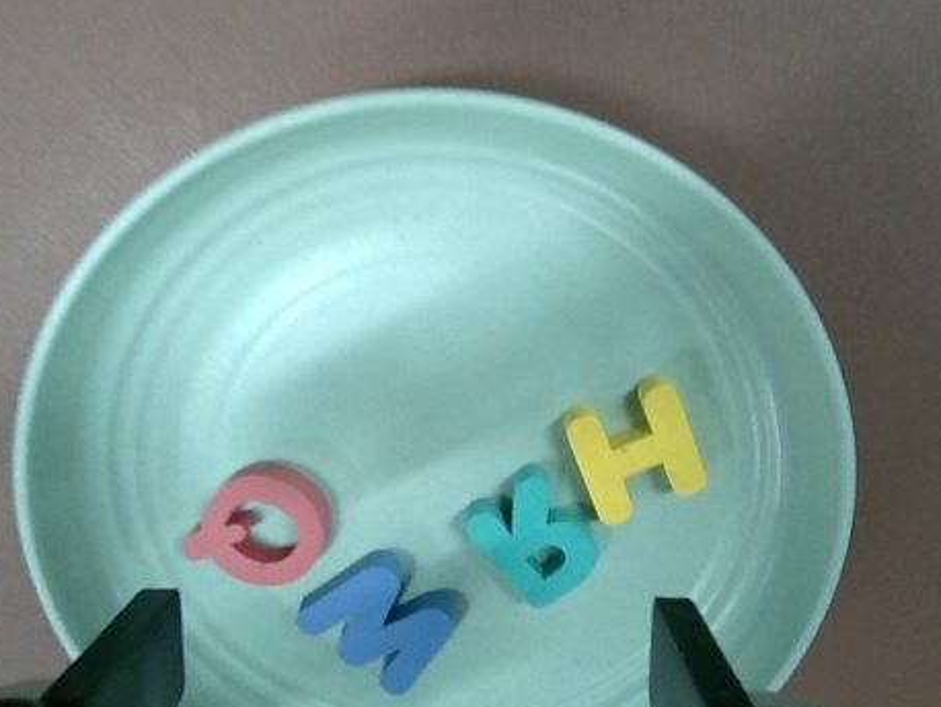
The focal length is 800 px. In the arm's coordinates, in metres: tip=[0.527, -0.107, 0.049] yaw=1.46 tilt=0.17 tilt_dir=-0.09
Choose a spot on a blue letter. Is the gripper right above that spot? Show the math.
Blue letter: at (409, 634)
Going straight down, the gripper lands at: (429, 516)
Error right in the image ≈ -0.007 m
Error up in the image ≈ -0.032 m
Image right, in the arm's axes = (cos(yaw), sin(yaw)) = (cos(1.46), sin(1.46)) = (0.111, 0.994)
Image up, in the arm's axes = (-sin(yaw), cos(yaw)) = (-0.994, 0.111)
Move = error right × image right + error up × image up = -0.007 × (0.111, 0.994) + (-0.032) × (-0.994, 0.111) = (0.031, -0.011) m
New position = tip + move = (0.527, -0.107) + (0.031, -0.011) = (0.558, -0.118) m
Distance to move = √(0.031² + (-0.011)²) = 0.033 m
Lined up (within 0.02 m)? 0.033 ≥ 0.02, so no
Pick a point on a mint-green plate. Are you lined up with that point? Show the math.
Mint-green plate: at (372, 290)
Going straight down, the gripper lands at: (429, 516)
Error right in the image ≈ -0.012 m
Error up in the image ≈ 0.063 m
Image right, in the arm's axes = (cos(yaw), sin(yaw)) = (cos(1.46), sin(1.46)) = (0.111, 0.994)
Image up, in the arm's axes = (-sin(yaw), cos(yaw)) = (-0.994, 0.111)
Move = error right × image right + error up × image up = -0.012 × (0.111, 0.994) + 0.063 × (-0.994, 0.111) = (-0.064, -0.005) m
New position = tip + move = (0.527, -0.107) + (-0.064, -0.005) = (0.463, -0.112) m
Distance to move = √((-0.064)² + (-0.005)²) = 0.064 m
Lined up (within 0.02 m)? 0.064 ≥ 0.02, so no
